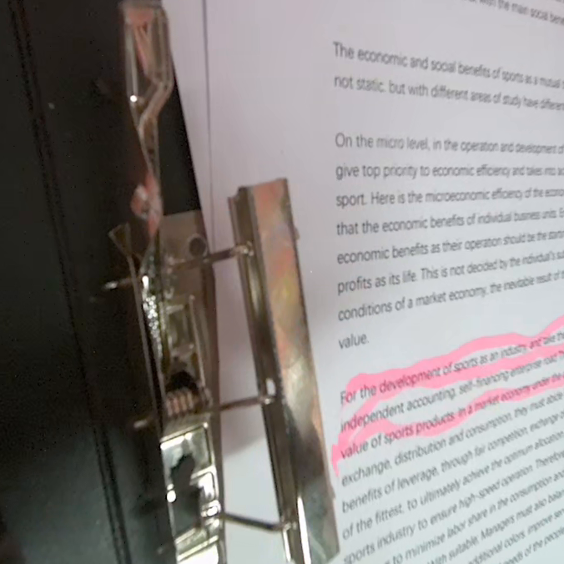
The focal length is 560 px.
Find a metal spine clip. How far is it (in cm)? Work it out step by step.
Location: (161, 239)
Endpoints: (147, 360), (308, 336)
Span in pixels = √((308 - 147)² + (360 - 336)²) = 163 px
True span ≈ 3.2 cm
Distance = focal length · true span / span in pixels = 560 · 3.2 / 163 = 11.0 cm
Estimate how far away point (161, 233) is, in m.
0.107
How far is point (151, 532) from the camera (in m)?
0.113
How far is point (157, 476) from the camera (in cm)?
11.3
